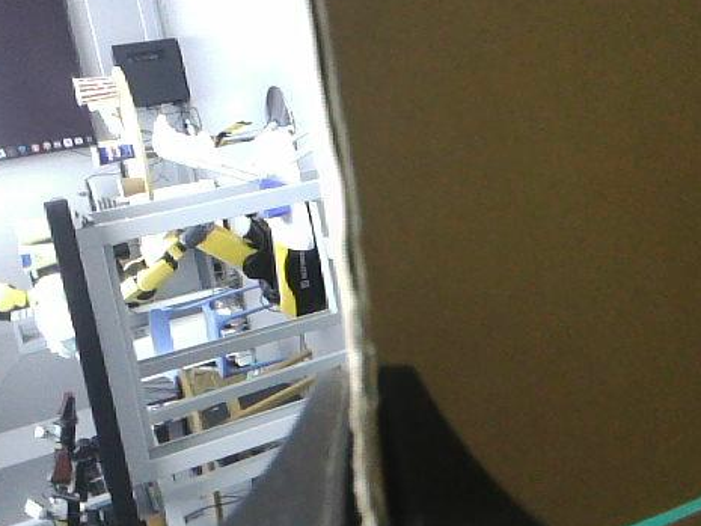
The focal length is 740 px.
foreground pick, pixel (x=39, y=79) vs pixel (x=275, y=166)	pixel (x=275, y=166)
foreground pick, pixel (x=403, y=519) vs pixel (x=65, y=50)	pixel (x=403, y=519)
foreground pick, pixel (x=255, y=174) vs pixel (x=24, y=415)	pixel (x=255, y=174)
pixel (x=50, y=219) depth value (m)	1.71
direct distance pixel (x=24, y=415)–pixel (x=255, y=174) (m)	4.45
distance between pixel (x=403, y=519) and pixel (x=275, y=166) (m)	2.49
